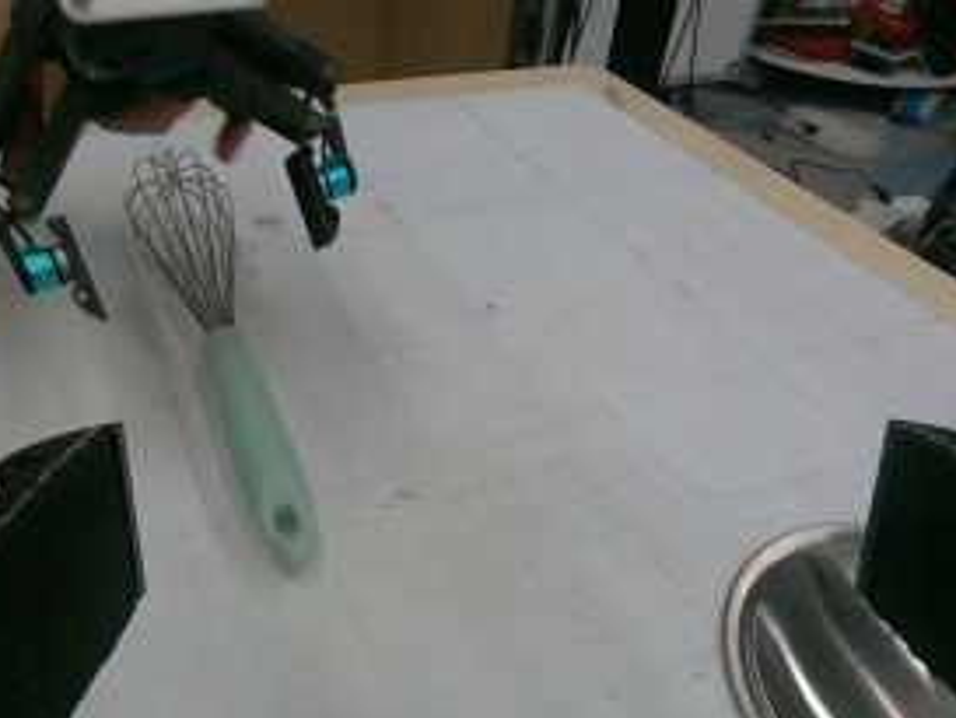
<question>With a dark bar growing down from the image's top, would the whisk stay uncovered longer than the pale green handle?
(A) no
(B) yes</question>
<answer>A</answer>
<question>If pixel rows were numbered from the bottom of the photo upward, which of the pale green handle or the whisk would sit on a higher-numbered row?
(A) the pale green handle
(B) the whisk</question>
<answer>B</answer>
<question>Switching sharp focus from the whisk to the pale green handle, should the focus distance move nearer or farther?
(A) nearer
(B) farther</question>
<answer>A</answer>
